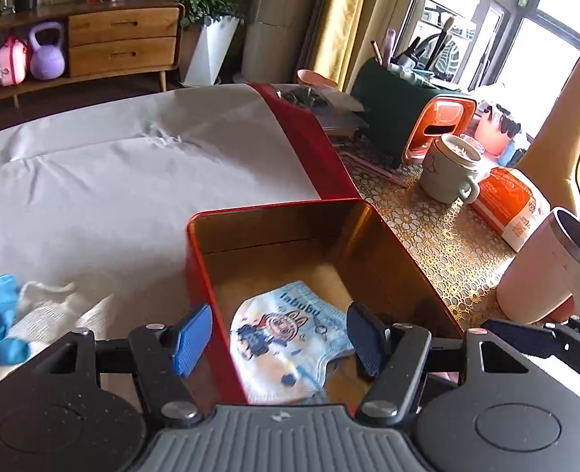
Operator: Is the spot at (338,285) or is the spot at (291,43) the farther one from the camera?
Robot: the spot at (291,43)
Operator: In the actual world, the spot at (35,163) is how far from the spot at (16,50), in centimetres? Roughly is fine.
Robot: around 125cm
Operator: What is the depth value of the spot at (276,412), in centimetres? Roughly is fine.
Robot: around 6cm
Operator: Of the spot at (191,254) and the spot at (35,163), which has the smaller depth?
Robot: the spot at (191,254)
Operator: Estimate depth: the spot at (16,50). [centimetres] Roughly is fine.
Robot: around 95cm
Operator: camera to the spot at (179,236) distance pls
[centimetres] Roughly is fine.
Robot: around 33cm
